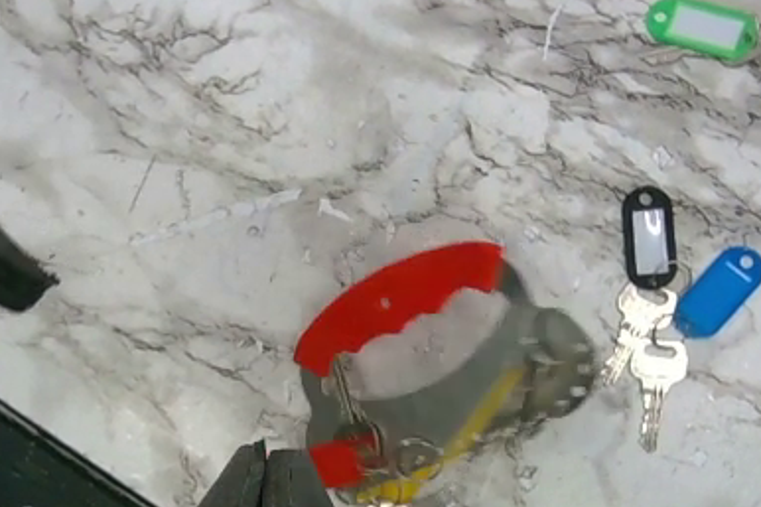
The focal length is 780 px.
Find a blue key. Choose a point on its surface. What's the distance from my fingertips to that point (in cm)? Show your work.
Where the fingertips would meet: pixel (269, 460), depth ≈ 14.9 cm
Blue key: pixel (732, 277), depth ≈ 35.1 cm
Ahead = object depth - fingertip depth = 35.1 - 14.9 = 20.2 cm
Right of the fingertips ≈ 20.2 cm
Down from the fingertips ≈ -5.8 cm
Straight-line distance = √(ahead² + right² + down²) = √(20.2² + 20.2² + (-5.8)²) = 29.1 cm
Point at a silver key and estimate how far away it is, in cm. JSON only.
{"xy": [659, 365], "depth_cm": 35.9}
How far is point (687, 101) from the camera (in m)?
0.358
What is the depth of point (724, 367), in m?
0.356
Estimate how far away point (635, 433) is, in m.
0.362
